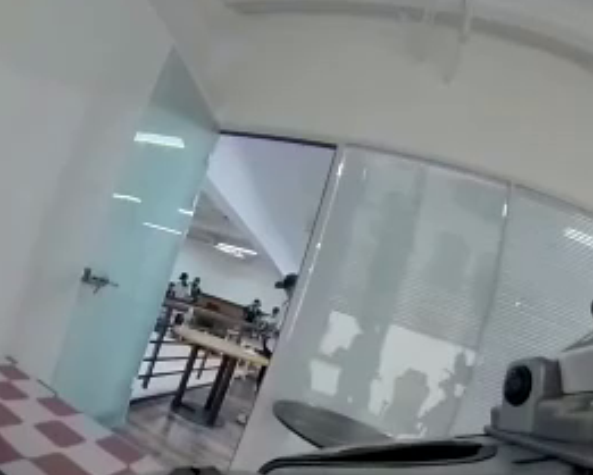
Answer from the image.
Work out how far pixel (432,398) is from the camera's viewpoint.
The depth is 193.6cm.

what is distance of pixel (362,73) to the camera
The depth is 254.3cm.

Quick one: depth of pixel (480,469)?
9.9cm from the camera.

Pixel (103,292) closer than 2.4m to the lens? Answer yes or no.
yes

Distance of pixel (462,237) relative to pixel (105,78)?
roughly 218.5cm

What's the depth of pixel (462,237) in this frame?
Roughly 218.8cm from the viewpoint.

